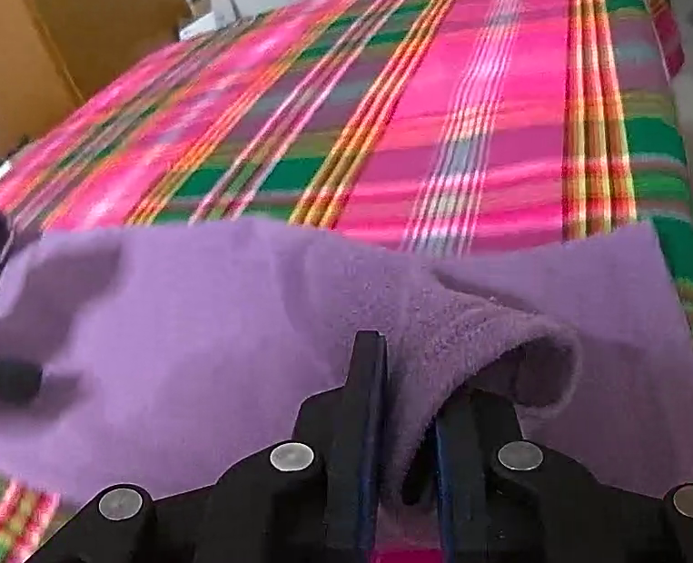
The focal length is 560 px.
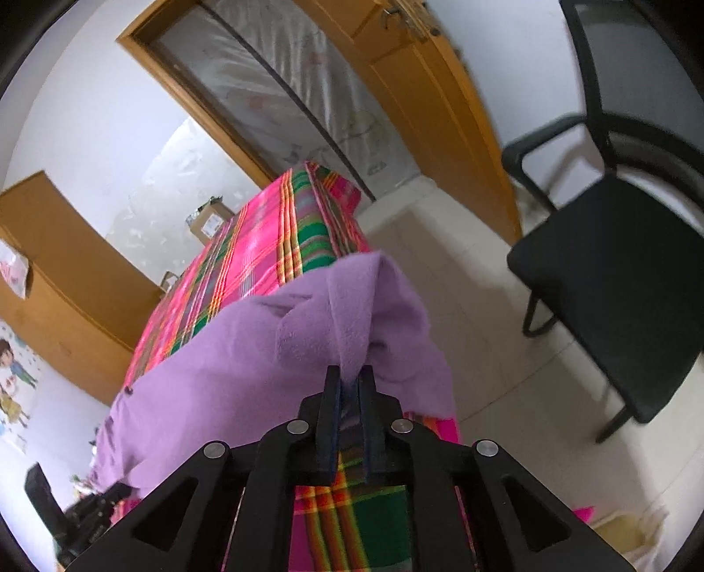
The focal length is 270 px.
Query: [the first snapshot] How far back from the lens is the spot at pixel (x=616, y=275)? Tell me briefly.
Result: Depth: 17.1 cm.
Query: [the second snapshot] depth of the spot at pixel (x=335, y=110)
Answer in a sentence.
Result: I'd estimate 133.1 cm.
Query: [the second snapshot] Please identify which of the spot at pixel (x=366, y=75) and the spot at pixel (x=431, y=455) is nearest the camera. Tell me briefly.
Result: Looks like the spot at pixel (x=431, y=455).
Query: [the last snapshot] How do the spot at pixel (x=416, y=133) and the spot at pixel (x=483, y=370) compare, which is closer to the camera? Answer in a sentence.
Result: It looks like the spot at pixel (x=483, y=370) is nearer.
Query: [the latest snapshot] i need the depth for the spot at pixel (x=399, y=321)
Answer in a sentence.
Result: That's 13.9 cm.
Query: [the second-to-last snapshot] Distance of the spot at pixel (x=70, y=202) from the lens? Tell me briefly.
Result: Looks like 45.1 cm.
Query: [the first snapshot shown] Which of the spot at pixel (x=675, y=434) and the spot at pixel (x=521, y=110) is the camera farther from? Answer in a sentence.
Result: The spot at pixel (x=521, y=110) is further away.
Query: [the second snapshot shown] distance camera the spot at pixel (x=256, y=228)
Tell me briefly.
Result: Close to 44.4 cm.
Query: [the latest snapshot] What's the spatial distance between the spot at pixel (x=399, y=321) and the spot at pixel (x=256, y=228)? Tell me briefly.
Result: About 38.5 cm apart.
